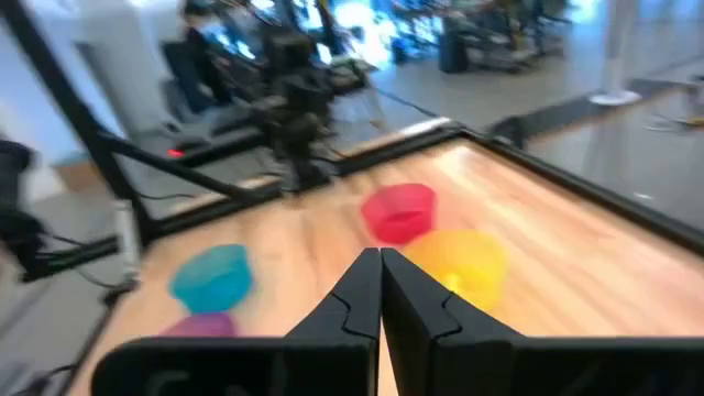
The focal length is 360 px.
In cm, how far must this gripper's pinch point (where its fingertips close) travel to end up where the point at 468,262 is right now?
37.4

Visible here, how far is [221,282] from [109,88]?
486.6 cm

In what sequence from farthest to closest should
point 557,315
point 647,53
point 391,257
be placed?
point 647,53, point 557,315, point 391,257

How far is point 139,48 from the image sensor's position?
168.20 inches

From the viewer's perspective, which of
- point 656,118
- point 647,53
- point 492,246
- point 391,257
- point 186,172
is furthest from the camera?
point 647,53

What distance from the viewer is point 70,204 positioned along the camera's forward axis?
3.880 m

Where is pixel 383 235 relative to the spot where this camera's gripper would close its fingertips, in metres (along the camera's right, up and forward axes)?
(0.044, -0.036, 0.455)

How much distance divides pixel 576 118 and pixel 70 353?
3.412 m

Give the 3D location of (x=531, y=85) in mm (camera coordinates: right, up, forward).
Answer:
(1988, 1259, 3860)

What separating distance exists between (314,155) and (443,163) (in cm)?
28.1

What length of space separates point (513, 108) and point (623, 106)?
0.853 m

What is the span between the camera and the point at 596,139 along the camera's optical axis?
2.602m

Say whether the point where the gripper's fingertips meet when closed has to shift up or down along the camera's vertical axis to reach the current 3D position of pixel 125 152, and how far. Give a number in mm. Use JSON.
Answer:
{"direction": "up", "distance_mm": 114}

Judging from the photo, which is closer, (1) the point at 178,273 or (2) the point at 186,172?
(1) the point at 178,273

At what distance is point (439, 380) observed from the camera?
0.061 meters

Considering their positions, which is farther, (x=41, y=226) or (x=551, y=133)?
(x=551, y=133)

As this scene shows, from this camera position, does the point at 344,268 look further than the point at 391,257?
Yes

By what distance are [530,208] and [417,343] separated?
1.792 ft

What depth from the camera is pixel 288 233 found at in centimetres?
65.5

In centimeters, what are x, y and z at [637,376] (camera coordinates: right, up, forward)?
(3.0, -1.8, 3.7)

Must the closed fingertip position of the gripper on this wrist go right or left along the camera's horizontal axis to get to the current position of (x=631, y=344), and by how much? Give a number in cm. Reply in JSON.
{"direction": "right", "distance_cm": 1.9}

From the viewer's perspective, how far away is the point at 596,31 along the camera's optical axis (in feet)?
17.159

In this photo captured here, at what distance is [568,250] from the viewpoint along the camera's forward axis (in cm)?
45.0

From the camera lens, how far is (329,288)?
1.601 feet

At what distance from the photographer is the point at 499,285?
0.408m

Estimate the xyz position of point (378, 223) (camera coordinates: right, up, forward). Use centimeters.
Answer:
(4.8, -3.7, 57.8)

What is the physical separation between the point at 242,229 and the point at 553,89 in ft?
12.571
